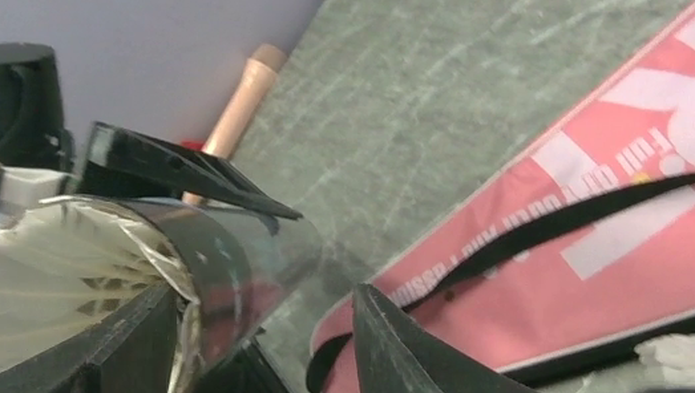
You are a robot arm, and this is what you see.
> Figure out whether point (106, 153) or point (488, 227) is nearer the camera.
point (106, 153)
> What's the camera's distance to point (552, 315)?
38.9 cm
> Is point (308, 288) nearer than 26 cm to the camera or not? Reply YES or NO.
NO
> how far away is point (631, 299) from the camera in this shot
36.5 cm
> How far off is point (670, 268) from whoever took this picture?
35.9 cm
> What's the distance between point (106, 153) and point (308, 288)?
30.3 cm
